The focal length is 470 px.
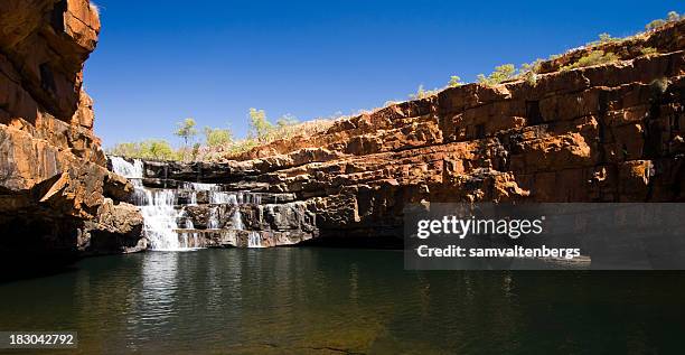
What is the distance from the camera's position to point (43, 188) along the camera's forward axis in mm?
23438

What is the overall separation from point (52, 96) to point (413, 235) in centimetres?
3458

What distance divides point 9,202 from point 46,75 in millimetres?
7940

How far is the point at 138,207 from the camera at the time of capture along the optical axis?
44.8 meters

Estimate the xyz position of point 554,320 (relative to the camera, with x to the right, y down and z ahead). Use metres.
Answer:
(8.02, 5.42, 17.78)

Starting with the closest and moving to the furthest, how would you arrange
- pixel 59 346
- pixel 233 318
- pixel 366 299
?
pixel 59 346 → pixel 233 318 → pixel 366 299

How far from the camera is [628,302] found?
20.7m

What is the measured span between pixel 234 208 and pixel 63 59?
1005 inches

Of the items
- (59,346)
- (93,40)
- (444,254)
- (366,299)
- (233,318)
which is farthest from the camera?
(444,254)

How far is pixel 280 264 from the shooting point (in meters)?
34.9

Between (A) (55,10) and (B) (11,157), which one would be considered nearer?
(B) (11,157)

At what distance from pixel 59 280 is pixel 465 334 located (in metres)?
22.5

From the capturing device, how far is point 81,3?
2667 centimetres

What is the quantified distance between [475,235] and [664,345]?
3098cm

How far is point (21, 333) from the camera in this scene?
15516mm

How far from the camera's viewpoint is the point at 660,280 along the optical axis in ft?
86.7

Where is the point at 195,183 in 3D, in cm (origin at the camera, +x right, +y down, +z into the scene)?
(-1727, 66, 5519)

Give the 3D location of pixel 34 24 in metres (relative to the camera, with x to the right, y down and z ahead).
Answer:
(-14.28, -7.10, 21.78)

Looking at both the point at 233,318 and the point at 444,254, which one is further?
the point at 444,254

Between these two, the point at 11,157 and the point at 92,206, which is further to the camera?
the point at 92,206

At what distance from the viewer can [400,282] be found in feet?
87.3

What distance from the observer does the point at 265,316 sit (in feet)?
60.2

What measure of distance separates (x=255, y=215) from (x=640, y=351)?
1627 inches
